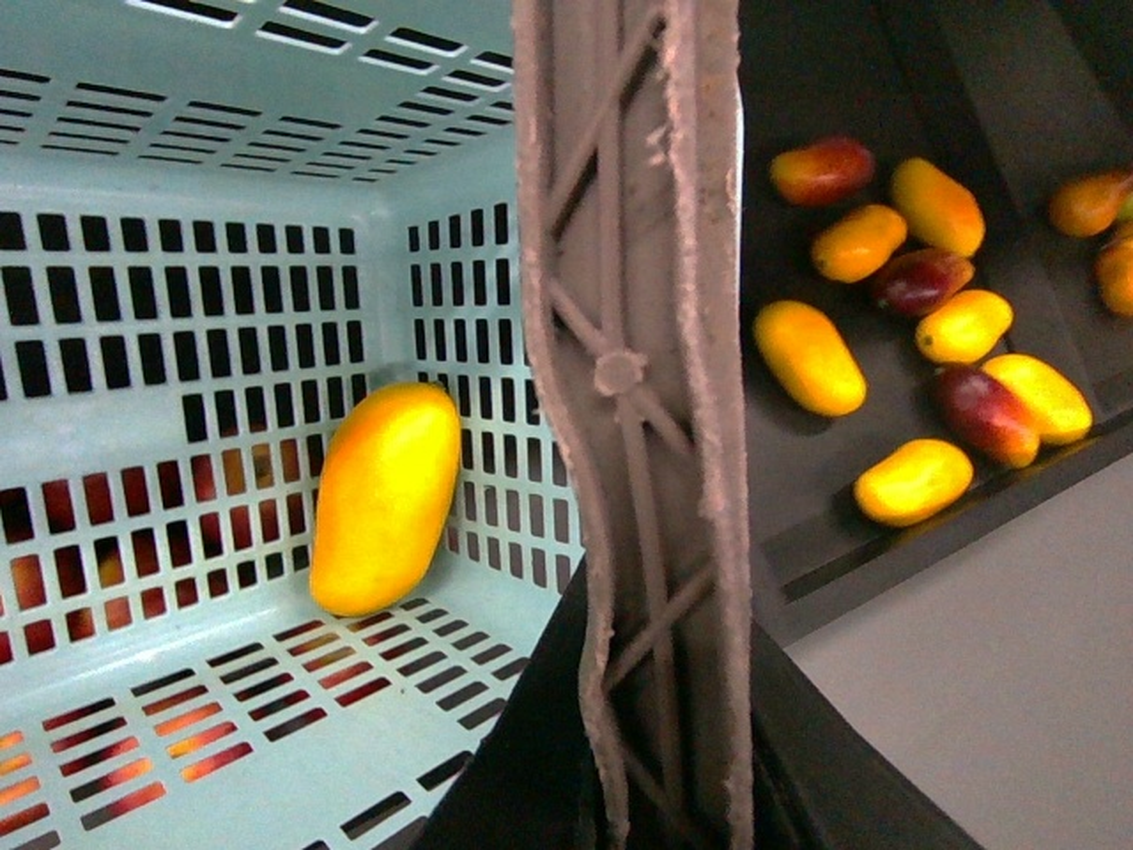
Input: The mango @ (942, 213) stays put; to reach it, must the basket @ (257, 208) move farther from the camera or closer to it?
Output: Farther.
Input: which direction does the basket @ (257, 208) need to be dragged to reach the mango, right or left?
Output: Right.
Input: Is the mango under 4 centimetres wide?
Output: Nope.
